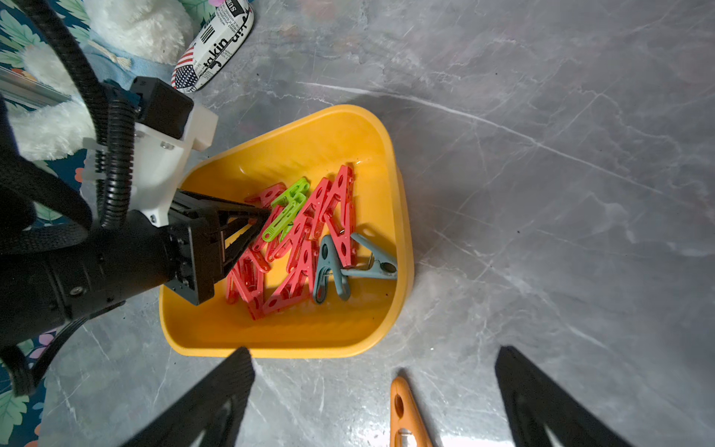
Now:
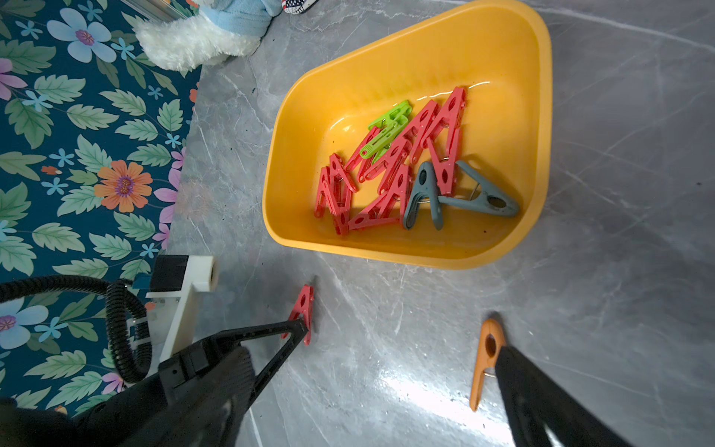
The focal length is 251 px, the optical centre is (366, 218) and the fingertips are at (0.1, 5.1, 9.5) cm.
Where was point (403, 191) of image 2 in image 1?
[309, 267]
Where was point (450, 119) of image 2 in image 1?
[341, 194]
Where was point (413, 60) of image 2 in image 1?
[299, 147]
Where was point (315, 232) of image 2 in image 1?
[230, 322]
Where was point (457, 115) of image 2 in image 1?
[346, 190]
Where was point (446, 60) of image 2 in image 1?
[328, 145]
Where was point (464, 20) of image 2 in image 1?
[331, 119]
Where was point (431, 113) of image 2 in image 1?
[325, 190]
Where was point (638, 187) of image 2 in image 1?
[483, 239]
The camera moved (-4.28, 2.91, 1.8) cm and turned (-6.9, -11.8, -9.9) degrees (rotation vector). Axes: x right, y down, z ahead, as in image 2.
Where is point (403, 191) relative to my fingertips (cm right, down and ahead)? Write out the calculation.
In image 1: (309, 267)
Lens distortion: small
Corrected for the turn = (309, 267) rotated by (6.9, 11.8, 9.9) degrees = (357, 230)
Parallax in x = 357 − 403 = -46 px
Pixels from centre = 357 − 366 = -9 px
Depth = (focal length × move right − pixels from centre × move ahead) / parallax = (251 × (-4.28) − (-9) × 1.8) / (-46) = (-1074.28 − (-16.2)) / (-46) = -1058.08 / (-46) = 23.0 cm
Right of the camera ≈ 3.3 cm
Down from the camera ≈ -2.3 cm
Offset = (right, down, depth) − fingertips = (3.3, -2.3, 23.0) − (0.1, 5.1, 9.5) = (3.2, -7.4, 13.5) cm
Would closing now pinch that exact spot? no
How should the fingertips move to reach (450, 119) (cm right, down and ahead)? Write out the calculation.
In image 1: (341, 194)
Lens distortion: small
Corrected for the turn = (341, 194) rotated by (6.9, 11.8, 9.9) degrees = (400, 163)
Parallax in x = 400 − 450 = -50 px
Pixels from centre = 400 − 366 = 34 px
Depth = (focal length × move right − pixels from centre × move ahead) / parallax = (251 × (-4.28) − 34 × 1.8) / (-50) = (-1074.28 − 61.2) / (-50) = -1135.48 / (-50) = 22.7 cm
Right of the camera ≈ 7.5 cm
Down from the camera ≈ -8.3 cm
Offset = (right, down, depth) − fingertips = (7.5, -8.3, 22.7) − (0.1, 5.1, 9.5) = (7.4, -13.4, 13.2) cm
Would closing now pinch that exact spot? no
